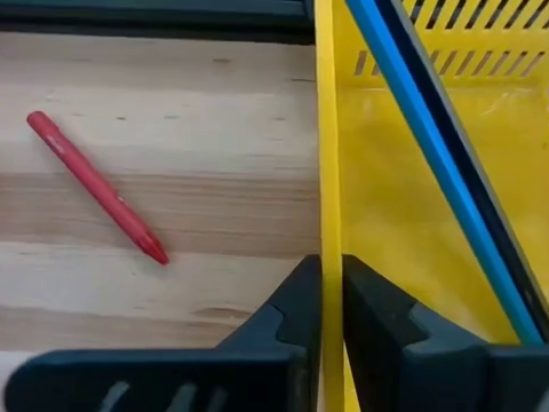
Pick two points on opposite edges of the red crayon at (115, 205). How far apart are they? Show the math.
Physical size ≈ 8.7 cm
Endpoints: (32, 112), (166, 263)
Size in the image = √((166 - 32)² + (263 - 112)²) = 202 px
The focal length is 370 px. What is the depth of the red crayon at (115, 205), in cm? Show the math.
Distance = focal length × physical size / size in the image = 370 × 8.7 / 202 = 15.9 cm
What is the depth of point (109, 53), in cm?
16.6
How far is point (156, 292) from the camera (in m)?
0.15
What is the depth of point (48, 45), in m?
0.17
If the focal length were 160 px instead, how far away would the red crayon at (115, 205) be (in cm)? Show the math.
Distance = focal length × physical size / size in the image = 160 × 8.7 / 202 = 6.9 cm
